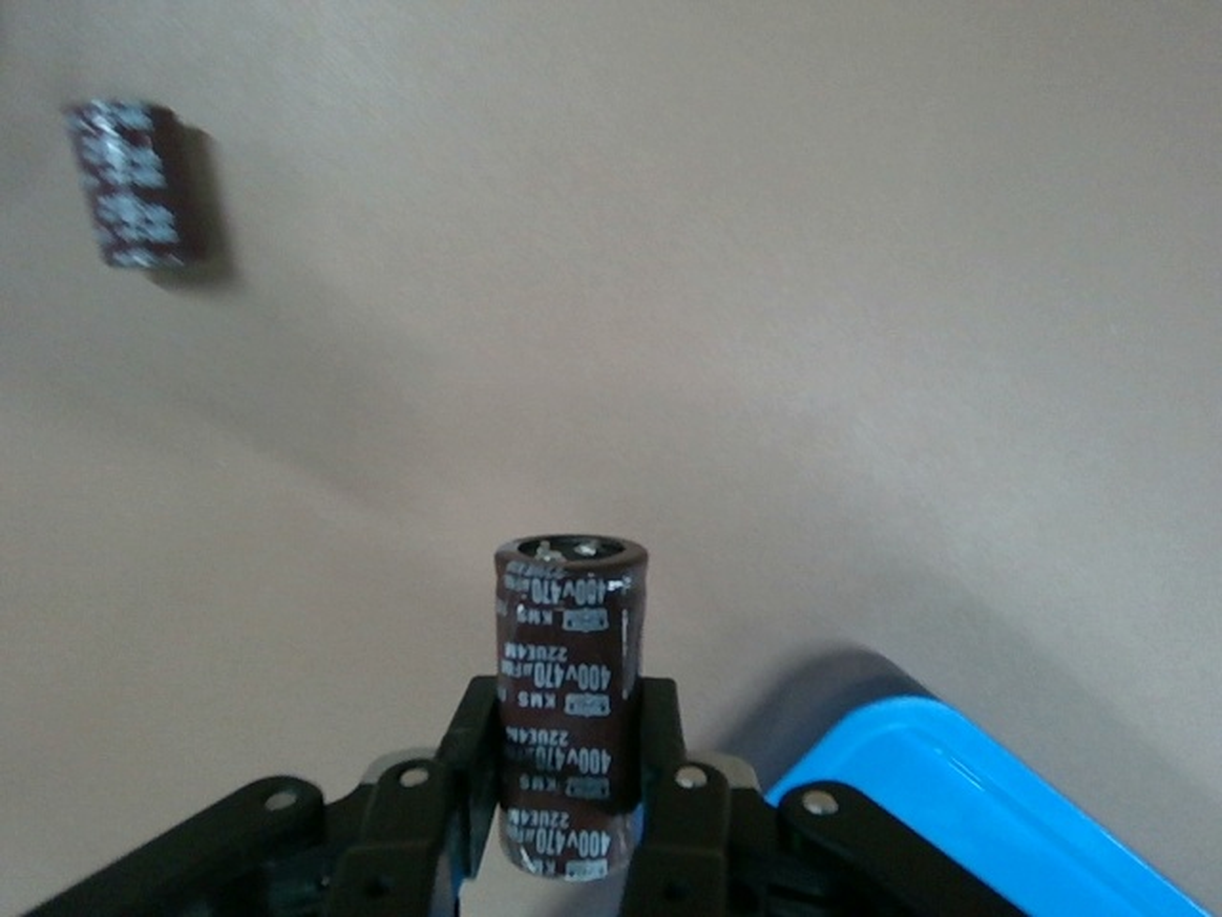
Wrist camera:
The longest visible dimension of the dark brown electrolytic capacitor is 0.06 m.
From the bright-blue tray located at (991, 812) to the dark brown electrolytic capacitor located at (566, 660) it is 0.31 m.
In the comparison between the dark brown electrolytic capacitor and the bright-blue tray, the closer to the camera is the dark brown electrolytic capacitor.
